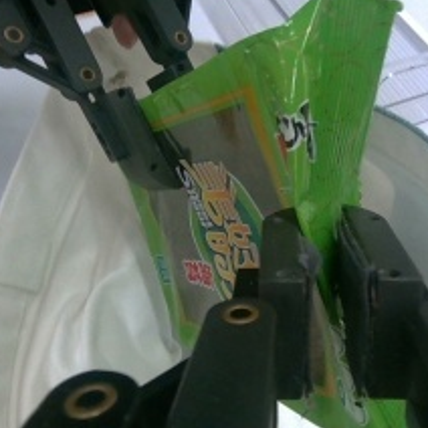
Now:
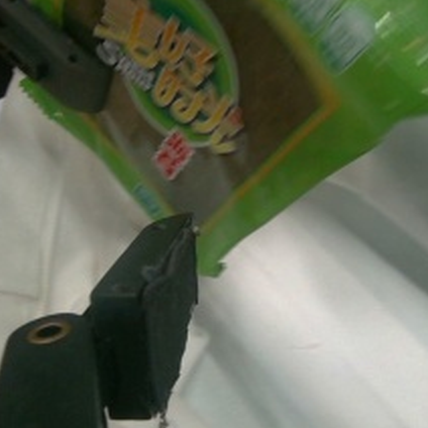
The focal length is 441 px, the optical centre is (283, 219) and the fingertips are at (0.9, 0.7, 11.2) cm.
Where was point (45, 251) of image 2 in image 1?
[53, 248]
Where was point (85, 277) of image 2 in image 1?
[82, 276]
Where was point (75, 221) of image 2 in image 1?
[88, 218]
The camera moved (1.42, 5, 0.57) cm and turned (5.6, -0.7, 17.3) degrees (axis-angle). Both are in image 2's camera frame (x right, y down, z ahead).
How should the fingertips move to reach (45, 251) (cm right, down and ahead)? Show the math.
Same point in image 1: (53, 248)
Lens distortion: small
Corrected for the turn = (53, 248) rotated by (-5.6, 0.7, -17.3) degrees = (81, 358)
Disparity in y = 358 - 251 = 107 px
Pixels from centre = 358 - 219 = 139 px
Depth = (focal length * move down - pixels from centre * move ahead) / disparity = (441 * 5 - 139 * 0.57) / 107 = (2205 - 79.23) / 107 = 2125.77 / 107 = 19.9 cm
Right of the camera = (x - centre x) * depth / focal length = (45 - 283) * 19.9 / 441 = -10.7 cm
Down from the camera = (y - centre y) * depth / focal length = (251 - 219) * 19.9 / 441 = 1.4 cm
From the fingertips = (right, down, depth) - fingertips = (-10.7, 1.4, 19.9) - (0.9, 0.7, 11.2) = (-11.6, 0.7, 8.7) cm
Between the fingers? no
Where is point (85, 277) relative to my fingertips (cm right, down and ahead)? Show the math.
Same point in image 1: (82, 276)
Lens distortion: small
Corrected for the turn = (82, 276) rotated by (-5.6, 0.7, -17.3) degrees = (117, 377)
Disparity in y = 377 - 277 = 100 px
Pixels from centre = 377 - 219 = 158 px
Depth = (focal length * move down - pixels from centre * move ahead) / disparity = (441 * 5 - 158 * 0.57) / 100 = (2205 - 90.06) / 100 = 2114.94 / 100 = 21.1 cm
Right of the camera = (x - centre x) * depth / focal length = (85 - 283) * 21.1 / 441 = -9.5 cm
Down from the camera = (y - centre y) * depth / focal length = (277 - 219) * 21.1 / 441 = 2.8 cm
From the fingertips = (right, down, depth) - fingertips = (-9.5, 2.8, 21.1) - (0.9, 0.7, 11.2) = (-10.4, 2.1, 9.9) cm
Between the fingers? no
